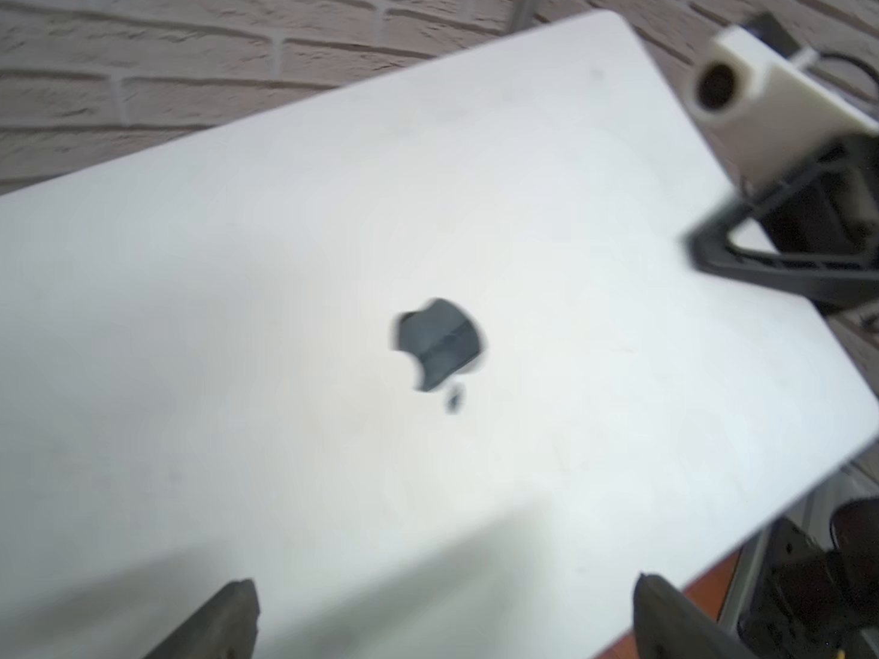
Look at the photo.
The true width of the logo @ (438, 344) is 1 inch.
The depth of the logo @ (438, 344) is 6 inches.
